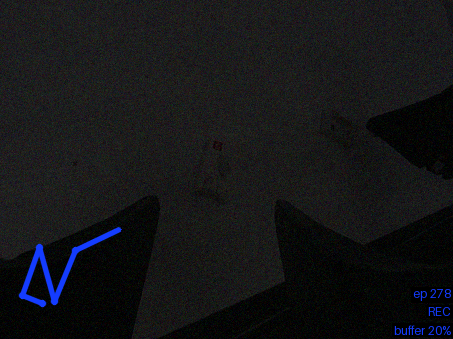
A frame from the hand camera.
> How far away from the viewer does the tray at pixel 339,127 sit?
34.9 centimetres
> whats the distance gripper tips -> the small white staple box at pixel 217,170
9.4 centimetres
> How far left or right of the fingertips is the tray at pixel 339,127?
14.6 centimetres to the right
